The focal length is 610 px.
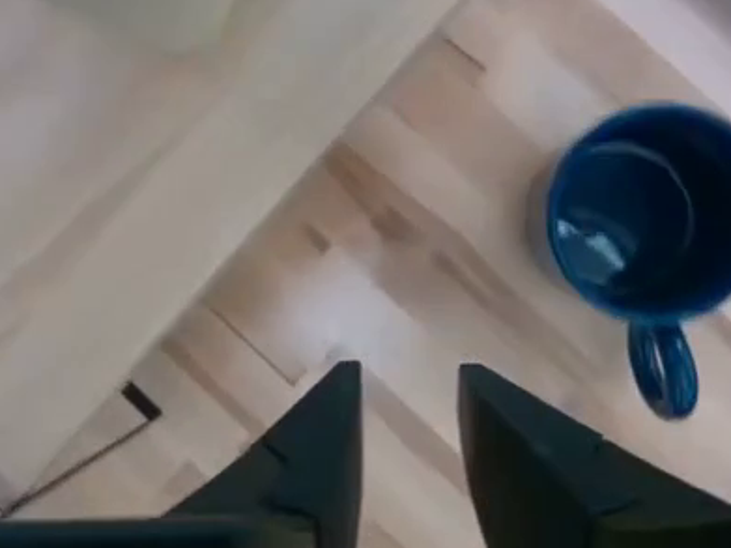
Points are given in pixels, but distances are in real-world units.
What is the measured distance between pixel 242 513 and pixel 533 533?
38 mm

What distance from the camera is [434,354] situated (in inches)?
15.35

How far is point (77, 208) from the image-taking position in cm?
25.9

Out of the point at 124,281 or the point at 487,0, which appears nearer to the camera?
the point at 124,281

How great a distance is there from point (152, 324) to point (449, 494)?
234mm

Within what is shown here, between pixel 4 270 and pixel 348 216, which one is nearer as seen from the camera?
pixel 4 270

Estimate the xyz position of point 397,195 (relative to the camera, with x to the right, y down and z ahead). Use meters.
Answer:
(0.020, -0.050, 0.387)

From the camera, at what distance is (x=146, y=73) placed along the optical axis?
0.828 feet

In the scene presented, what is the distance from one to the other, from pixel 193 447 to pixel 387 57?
295 millimetres

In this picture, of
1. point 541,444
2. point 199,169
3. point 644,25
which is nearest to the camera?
point 541,444

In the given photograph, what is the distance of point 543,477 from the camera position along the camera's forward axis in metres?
0.071

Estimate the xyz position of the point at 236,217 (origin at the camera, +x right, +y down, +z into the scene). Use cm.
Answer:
(-5.3, -2.3, 25.2)

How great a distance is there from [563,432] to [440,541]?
35.5 centimetres

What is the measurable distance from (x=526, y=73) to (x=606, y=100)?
5.1 cm

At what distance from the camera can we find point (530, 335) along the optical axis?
38.3 centimetres

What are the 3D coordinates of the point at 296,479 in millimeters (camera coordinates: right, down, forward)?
(-7, 22, 64)

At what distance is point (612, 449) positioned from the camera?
7.3 cm

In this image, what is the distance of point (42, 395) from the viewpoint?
0.873ft

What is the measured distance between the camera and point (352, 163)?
1.278 ft

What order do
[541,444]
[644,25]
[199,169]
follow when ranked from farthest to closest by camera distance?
[644,25] > [199,169] > [541,444]

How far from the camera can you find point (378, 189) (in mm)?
388

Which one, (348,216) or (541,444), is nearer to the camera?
(541,444)

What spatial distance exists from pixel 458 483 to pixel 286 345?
144mm
